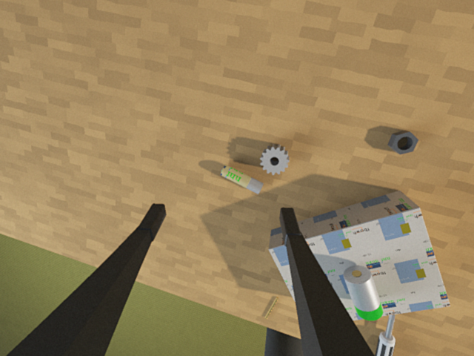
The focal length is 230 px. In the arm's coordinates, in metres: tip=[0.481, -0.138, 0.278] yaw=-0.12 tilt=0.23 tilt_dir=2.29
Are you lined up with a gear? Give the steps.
Gear: at (275, 164)
Going straight down, the gripper lands at: (265, 135)
Offset right in the picture ≈ 0.017 m
Offset up in the picture ≈ -0.038 m
Picture right, in the arm's axes = (cos(yaw), sin(yaw)) = (cos(-0.12), sin(-0.12)) = (0.993, -0.120)
Picture up, in the arm's axes = (-sin(yaw), cos(yaw)) = (0.120, 0.993)
Move = offset right × picture right + offset up × picture up = 0.017 × (0.993, -0.120) + (-0.038) × (0.120, 0.993) = (0.012, -0.040) m
New position = tip + move = (0.481, -0.138) + (0.012, -0.040) = (0.493, -0.178) m
Distance to move = √(0.012² + (-0.040)²) = 0.042 m
Lined up (within 0.02 m)? 0.042 ≥ 0.02, so no
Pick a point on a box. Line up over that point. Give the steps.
Box: at (374, 246)
Going straight down, the gripper lands at: (265, 135)
Offset right in the picture ≈ 0.151 m
Offset up in the picture ≈ -0.127 m
Picture right, in the arm's axes = (cos(yaw), sin(yaw)) = (cos(-0.12), sin(-0.12)) = (0.993, -0.120)
Picture up, in the arm's axes = (-sin(yaw), cos(yaw)) = (0.120, 0.993)
Move = offset right × picture right + offset up × picture up = 0.151 × (0.993, -0.120) + (-0.127) × (0.120, 0.993) = (0.135, -0.144) m
New position = tip + move = (0.481, -0.138) + (0.135, -0.144) = (0.616, -0.282) m
Distance to move = √(0.135² + (-0.144)²) = 0.197 m
Lined up already (within 0.02 m)? 0.197 ≥ 0.02, so no
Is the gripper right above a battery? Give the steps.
Battery: at (241, 179)
Going straight down, the gripper lands at: (265, 135)
Offset right in the picture ≈ -0.031 m
Offset up in the picture ≈ -0.064 m
Picture right, in the arm's axes = (cos(yaw), sin(yaw)) = (cos(-0.12), sin(-0.12)) = (0.993, -0.120)
Picture up, in the arm's axes = (-sin(yaw), cos(yaw)) = (0.120, 0.993)
Move = offset right × picture right + offset up × picture up = -0.031 × (0.993, -0.120) + (-0.064) × (0.120, 0.993) = (-0.038, -0.060) m
New position = tip + move = (0.481, -0.138) + (-0.038, -0.060) = (0.443, -0.198) m
Distance to move = √((-0.038)² + (-0.060)²) = 0.071 m
Lined up (within 0.02 m)? 0.071 ≥ 0.02, so no
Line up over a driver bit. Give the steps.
Driver bit: at (271, 308)
Going straight down, the gripper lands at: (265, 135)
Offset right in the picture ≈ 0.029 m
Offset up in the picture ≈ -0.321 m
Picture right, in the arm's axes = (cos(yaw), sin(yaw)) = (cos(-0.12), sin(-0.12)) = (0.993, -0.120)
Picture up, in the arm's axes = (-sin(yaw), cos(yaw)) = (0.120, 0.993)
Move = offset right × picture right + offset up × picture up = 0.029 × (0.993, -0.120) + (-0.321) × (0.120, 0.993) = (-0.010, -0.322) m
New position = tip + move = (0.481, -0.138) + (-0.010, -0.322) = (0.471, -0.460) m
Distance to move = √((-0.010)² + (-0.322)²) = 0.322 m
Lined up already (within 0.02 m)? 0.322 ≥ 0.02, so no
